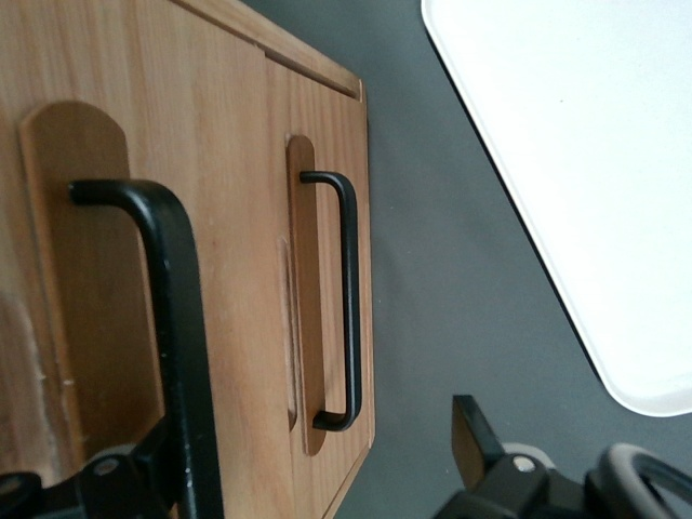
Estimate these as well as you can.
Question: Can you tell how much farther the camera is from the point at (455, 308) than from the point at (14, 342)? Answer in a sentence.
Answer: The point at (455, 308) sits 26.2cm further back.

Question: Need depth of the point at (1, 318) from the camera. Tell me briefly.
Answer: 10.6cm.

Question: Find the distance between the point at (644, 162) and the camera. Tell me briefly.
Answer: Looks like 29.8cm.

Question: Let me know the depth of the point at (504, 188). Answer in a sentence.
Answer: It's roughly 33.5cm from the lens.

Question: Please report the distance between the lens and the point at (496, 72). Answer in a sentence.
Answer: The depth is 32.1cm.

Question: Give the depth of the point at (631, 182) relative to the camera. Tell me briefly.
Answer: 30.2cm from the camera.

